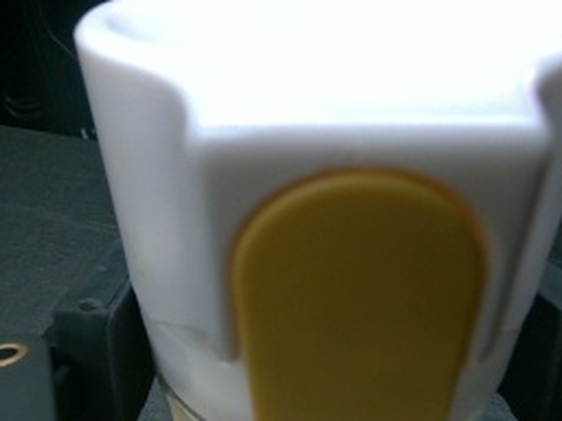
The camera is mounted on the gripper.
How far off is point 71,371 from whoever took this picture in centimeters? Return JSON. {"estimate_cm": 6.8}
How far into the scene is the white-lidded jar near 354,233, counting from the camera in centimeters? Return JSON. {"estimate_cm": 4.7}
What's the camera's distance to point 20,371 in centimeters? Return JSON. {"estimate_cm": 6.1}
Point 115,354 or point 23,281: which one is farther away from the camera? Return JSON. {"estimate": "point 23,281"}
What's nearer the camera in this picture, point 200,95 or point 9,88? Return JSON. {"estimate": "point 200,95"}
